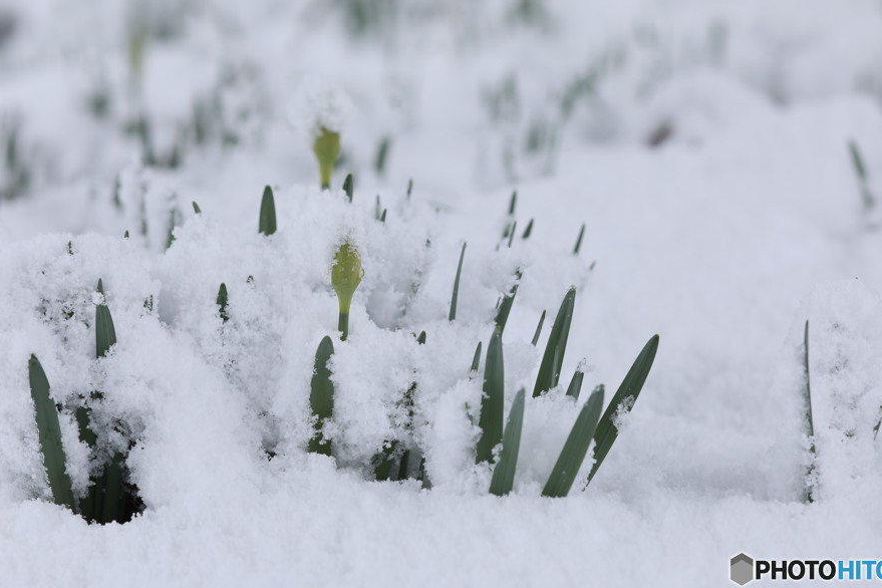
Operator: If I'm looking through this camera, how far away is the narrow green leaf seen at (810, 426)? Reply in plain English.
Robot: The narrow green leaf seen at (810, 426) appears at a camera distance of 427 millimeters.
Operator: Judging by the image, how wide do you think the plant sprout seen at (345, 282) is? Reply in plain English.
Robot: The breadth of the plant sprout seen at (345, 282) is about 12 millimeters.
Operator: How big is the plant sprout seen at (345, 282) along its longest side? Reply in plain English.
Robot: Tip to tip, the plant sprout seen at (345, 282) measures about 39 millimeters.
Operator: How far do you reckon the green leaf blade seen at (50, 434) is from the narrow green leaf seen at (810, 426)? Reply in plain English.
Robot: The green leaf blade seen at (50, 434) and the narrow green leaf seen at (810, 426) are 312 millimeters apart.
